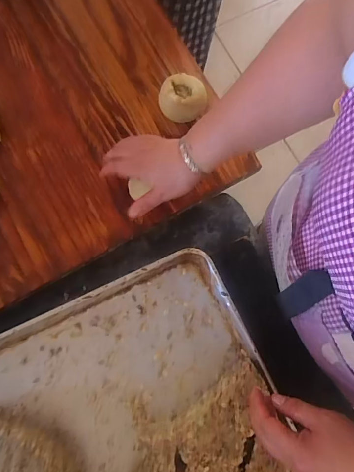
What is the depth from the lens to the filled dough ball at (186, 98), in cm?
54.4
